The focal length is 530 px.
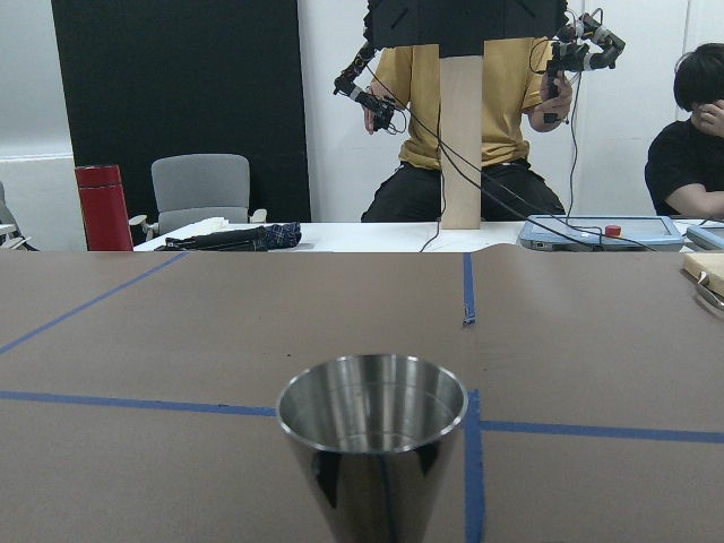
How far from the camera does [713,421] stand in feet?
1.03

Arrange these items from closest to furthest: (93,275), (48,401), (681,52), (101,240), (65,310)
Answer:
(48,401), (65,310), (93,275), (101,240), (681,52)

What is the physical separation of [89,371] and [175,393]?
0.303ft

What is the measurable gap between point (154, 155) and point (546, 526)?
263.0cm

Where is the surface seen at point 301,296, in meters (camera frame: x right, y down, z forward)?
(-0.065, 0.024, 0.562)

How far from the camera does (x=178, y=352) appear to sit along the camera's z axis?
0.44 meters

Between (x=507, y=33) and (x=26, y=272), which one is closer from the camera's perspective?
(x=26, y=272)

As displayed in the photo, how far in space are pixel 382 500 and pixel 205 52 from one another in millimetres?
2604

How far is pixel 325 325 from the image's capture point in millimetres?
483

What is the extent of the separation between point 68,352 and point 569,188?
2386mm

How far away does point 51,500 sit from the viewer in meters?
0.27

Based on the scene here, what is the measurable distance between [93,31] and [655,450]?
2810 mm

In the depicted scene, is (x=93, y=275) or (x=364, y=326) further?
(x=93, y=275)

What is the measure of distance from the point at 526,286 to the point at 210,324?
1.067ft

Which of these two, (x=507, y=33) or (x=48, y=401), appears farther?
(x=507, y=33)

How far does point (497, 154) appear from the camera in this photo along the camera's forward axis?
64.41 inches

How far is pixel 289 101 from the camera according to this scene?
2.42 meters

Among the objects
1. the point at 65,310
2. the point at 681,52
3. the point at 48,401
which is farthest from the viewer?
the point at 681,52

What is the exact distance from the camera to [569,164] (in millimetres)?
2422

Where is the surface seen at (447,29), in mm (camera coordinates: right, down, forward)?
(188, -542, 1166)

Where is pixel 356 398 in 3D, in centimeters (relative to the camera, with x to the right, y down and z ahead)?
(-0.2, 3.7, 15.6)

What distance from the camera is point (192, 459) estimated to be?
11.90 inches

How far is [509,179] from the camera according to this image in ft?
5.16
